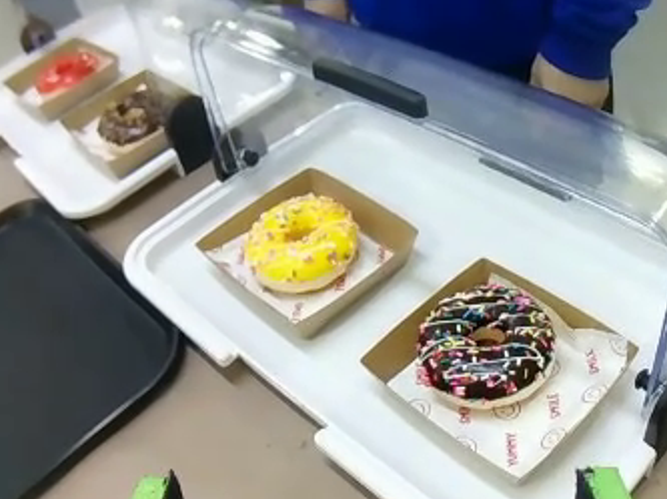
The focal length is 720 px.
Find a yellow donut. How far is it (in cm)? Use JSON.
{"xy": [301, 243], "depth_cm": 56.8}
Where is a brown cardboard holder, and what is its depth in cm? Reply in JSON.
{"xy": [381, 225], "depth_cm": 59.3}
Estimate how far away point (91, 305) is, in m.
0.594
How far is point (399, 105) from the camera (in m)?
0.409
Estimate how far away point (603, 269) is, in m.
0.562
